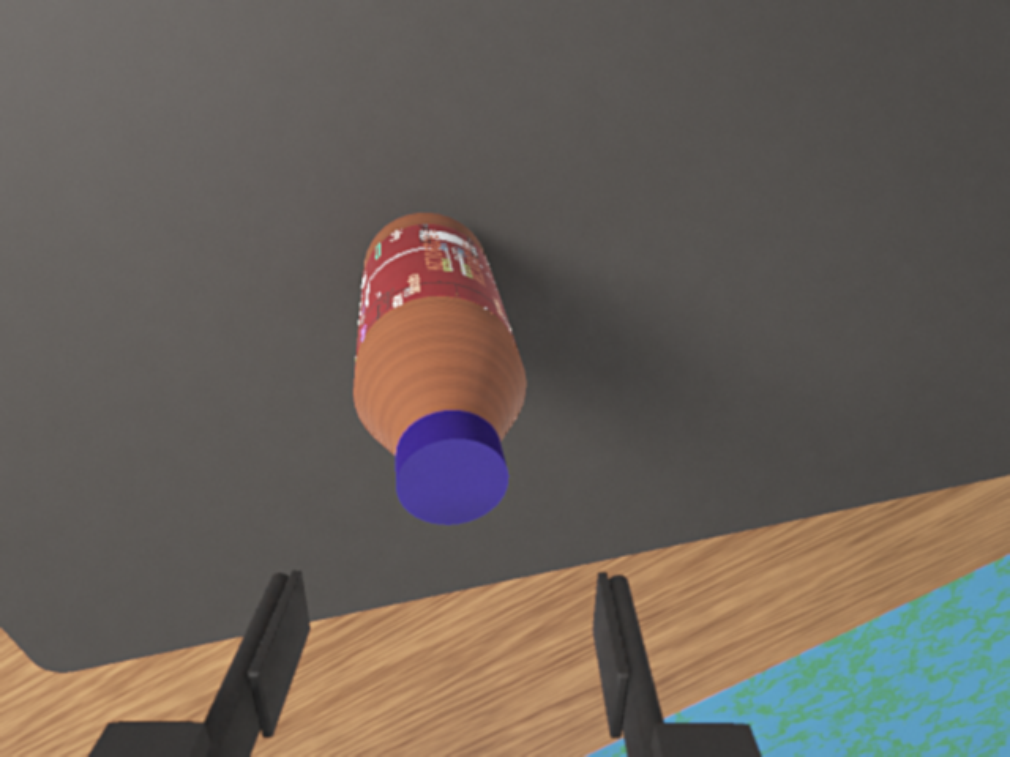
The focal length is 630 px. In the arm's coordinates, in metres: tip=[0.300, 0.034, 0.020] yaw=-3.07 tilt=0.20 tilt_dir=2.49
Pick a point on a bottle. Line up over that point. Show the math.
Bottle: at (437, 368)
Where the gripper would land: (439, 483)
Gap right in the picture ≈ 0.002 m
Gap up in the picture ≈ 0.019 m
Picture right, in the arm's axes = (cos(yaw), sin(yaw)) = (cos(-3.07), sin(-3.07)) = (-0.997, -0.072)
Picture up, in the arm's axes = (-sin(yaw), cos(yaw)) = (0.072, -0.997)
Move = gap right × picture right + gap up × picture up = 0.002 × (-0.997, -0.072) + 0.019 × (0.072, -0.997) = (-0.001, -0.019) m
Target = tip + move = (0.300, 0.034) + (-0.001, -0.019) = (0.299, 0.015) m
Length of the move = √((-0.001)² + (-0.019)²) = 0.019 m
Lined up before the move (within 0.02 m)? 0.019 < 0.02, so yes
